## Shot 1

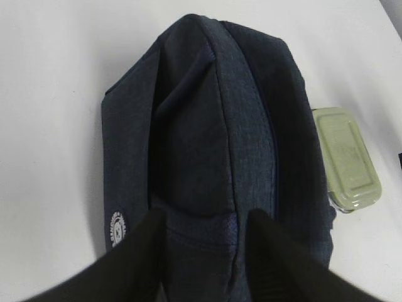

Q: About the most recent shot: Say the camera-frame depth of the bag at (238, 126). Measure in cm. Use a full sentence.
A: The distance between the lens and the bag at (238, 126) is 17.4cm.
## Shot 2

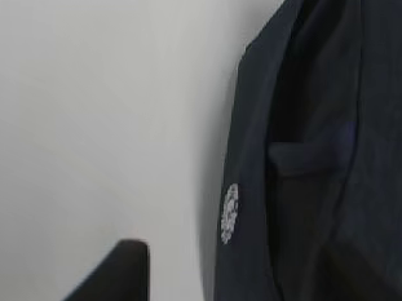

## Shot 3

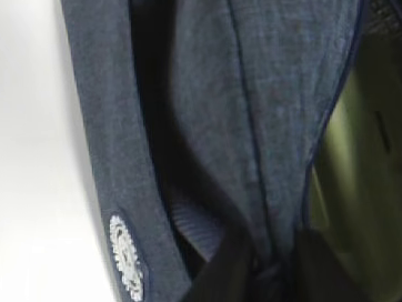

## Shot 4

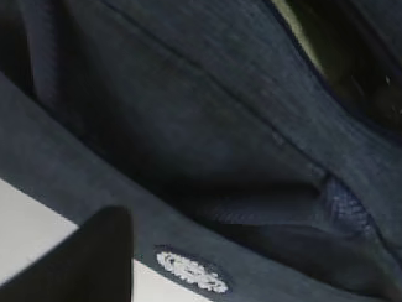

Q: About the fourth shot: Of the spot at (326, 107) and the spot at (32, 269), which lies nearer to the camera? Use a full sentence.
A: Between the spot at (326, 107) and the spot at (32, 269), the lens is nearest to the spot at (32, 269).
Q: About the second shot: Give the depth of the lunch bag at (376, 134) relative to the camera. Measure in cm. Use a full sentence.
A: The z-distance from the camera to the lunch bag at (376, 134) is 24.5cm.
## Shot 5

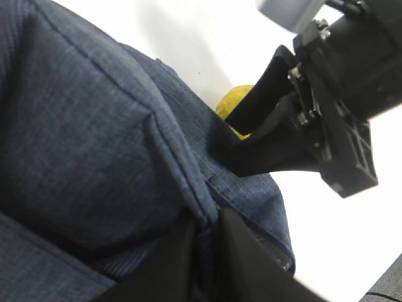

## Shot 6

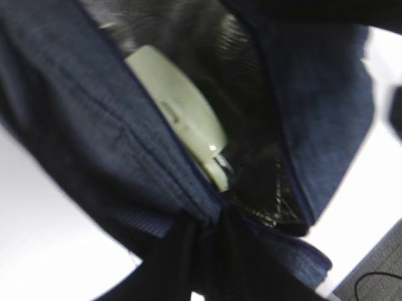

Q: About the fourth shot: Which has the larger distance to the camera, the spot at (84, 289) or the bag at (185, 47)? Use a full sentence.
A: Checking the spot at (84, 289) against the bag at (185, 47), the farther from the camera turns out to be the bag at (185, 47).
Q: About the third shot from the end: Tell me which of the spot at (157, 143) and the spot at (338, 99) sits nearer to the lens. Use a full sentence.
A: Measured from the camera, the closer of the spot at (157, 143) and the spot at (338, 99) is the spot at (338, 99).
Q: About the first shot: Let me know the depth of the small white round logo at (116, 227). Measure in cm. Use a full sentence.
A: The depth of the small white round logo at (116, 227) is 25.2cm.
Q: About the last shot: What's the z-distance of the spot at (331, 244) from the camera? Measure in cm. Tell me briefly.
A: Measured from the camera, the spot at (331, 244) is 36.5cm away.
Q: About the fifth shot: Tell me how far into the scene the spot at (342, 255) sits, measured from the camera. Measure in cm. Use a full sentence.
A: The distance between the camera and the spot at (342, 255) comes out to 36.3cm.
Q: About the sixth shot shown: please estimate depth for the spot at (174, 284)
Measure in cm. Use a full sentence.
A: The picture puts the spot at (174, 284) at a depth of 7.1cm.
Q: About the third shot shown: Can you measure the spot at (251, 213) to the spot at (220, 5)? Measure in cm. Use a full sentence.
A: In the real scene, the spot at (251, 213) and the spot at (220, 5) are separated by 4.1cm, point to point.
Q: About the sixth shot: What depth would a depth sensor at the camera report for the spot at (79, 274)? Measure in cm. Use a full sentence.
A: In camera coordinates, the spot at (79, 274) has a depth of 28.4cm.
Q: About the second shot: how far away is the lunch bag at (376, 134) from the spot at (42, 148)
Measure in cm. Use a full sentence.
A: Going straight from the spot at (42, 148) to the lunch bag at (376, 134) covers 26.1cm.
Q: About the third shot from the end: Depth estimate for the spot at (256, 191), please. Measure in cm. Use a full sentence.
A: Seen from the camera, the spot at (256, 191) lies at a depth of 20.5cm.
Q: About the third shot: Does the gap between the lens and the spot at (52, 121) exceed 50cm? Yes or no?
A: No.
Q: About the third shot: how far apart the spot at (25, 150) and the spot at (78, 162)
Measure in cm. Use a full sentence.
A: The direct distance between the spot at (25, 150) and the spot at (78, 162) works out to 2.7cm.
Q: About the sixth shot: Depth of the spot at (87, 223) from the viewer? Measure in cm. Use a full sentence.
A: The z-distance from the camera to the spot at (87, 223) is 29.1cm.
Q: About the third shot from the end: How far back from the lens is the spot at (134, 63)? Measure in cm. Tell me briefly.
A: From the lens, the spot at (134, 63) is about 18.4cm away.
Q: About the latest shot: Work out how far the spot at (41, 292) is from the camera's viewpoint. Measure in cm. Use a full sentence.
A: Looking through the camera, the spot at (41, 292) is about 27.3cm away.
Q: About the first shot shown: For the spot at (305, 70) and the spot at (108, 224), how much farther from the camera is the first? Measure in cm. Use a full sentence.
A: Behind the spot at (108, 224), at a greater camera distance, sits the spot at (305, 70), by 25.8cm.
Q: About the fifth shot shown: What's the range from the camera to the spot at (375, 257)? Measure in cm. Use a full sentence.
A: The distance between the lens and the spot at (375, 257) is 37.8cm.
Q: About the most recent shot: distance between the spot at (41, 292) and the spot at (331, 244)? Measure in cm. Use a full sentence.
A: In the real scene, the spot at (41, 292) and the spot at (331, 244) are separated by 29.4cm, point to point.
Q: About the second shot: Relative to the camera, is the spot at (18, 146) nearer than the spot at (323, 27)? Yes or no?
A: No.
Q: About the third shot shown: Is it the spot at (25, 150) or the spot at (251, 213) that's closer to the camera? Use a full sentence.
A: Checking the spot at (25, 150) against the spot at (251, 213), the one with less depth is the spot at (251, 213).
